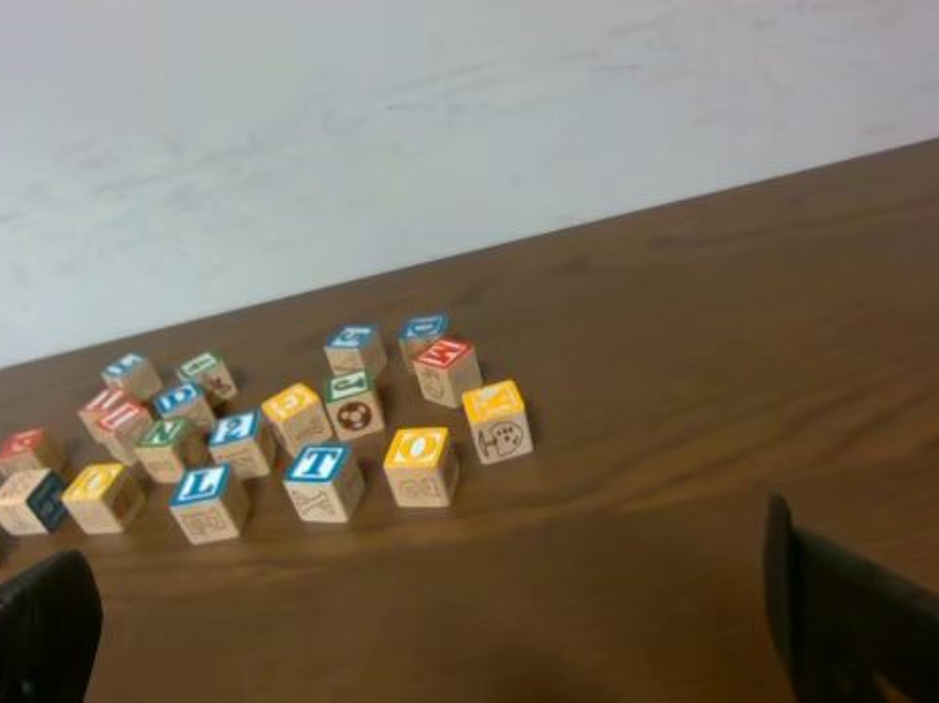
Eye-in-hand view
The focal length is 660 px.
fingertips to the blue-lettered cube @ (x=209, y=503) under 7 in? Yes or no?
no
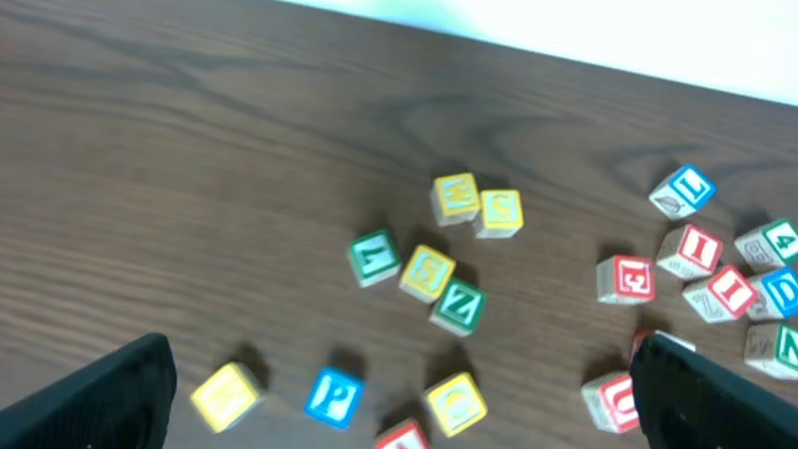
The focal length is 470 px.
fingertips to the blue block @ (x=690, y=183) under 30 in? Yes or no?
yes
